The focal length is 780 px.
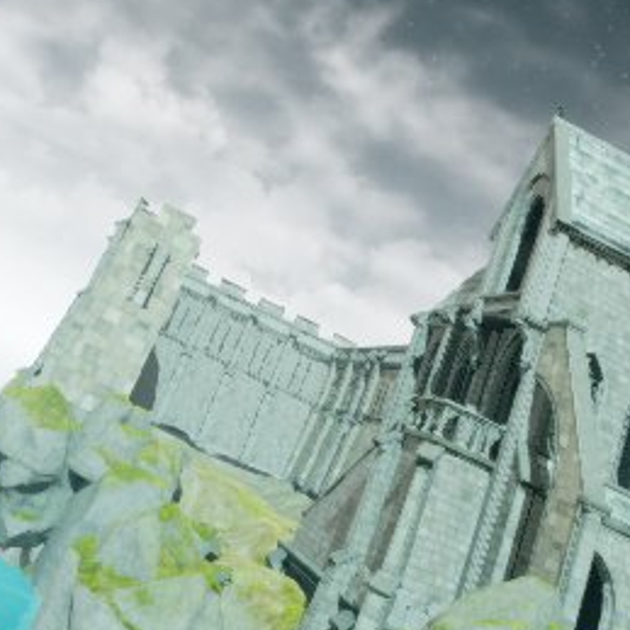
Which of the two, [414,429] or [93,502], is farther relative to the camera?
[93,502]

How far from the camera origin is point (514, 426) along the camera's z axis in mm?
30890

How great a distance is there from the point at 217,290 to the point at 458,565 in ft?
124

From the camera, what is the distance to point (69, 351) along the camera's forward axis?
47892 mm

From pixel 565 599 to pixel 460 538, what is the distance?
540 centimetres

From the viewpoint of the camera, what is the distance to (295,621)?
32.6m

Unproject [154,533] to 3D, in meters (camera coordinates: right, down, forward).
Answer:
(-5.93, 7.50, 30.59)

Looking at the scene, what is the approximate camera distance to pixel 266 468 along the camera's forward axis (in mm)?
64855

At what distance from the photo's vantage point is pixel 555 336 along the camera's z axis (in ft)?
101

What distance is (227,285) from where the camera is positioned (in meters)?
68.4

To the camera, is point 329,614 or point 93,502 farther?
point 93,502

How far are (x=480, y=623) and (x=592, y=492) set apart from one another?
17.6ft

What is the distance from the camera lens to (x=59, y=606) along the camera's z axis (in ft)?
98.3

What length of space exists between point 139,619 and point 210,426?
34.9 meters

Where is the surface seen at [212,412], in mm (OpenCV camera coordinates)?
(-8084, 6791, 63318)

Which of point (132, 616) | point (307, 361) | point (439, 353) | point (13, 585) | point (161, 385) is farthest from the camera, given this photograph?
point (307, 361)

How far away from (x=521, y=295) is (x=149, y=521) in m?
16.5

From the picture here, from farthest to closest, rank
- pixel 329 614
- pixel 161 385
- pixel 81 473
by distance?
pixel 161 385 > pixel 81 473 > pixel 329 614

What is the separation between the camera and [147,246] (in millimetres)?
50003

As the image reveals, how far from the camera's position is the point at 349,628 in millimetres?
29576

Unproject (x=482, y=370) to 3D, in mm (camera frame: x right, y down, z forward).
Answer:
(7011, 1936, 34702)

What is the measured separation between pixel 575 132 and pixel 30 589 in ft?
114

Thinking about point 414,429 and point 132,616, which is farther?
point 414,429
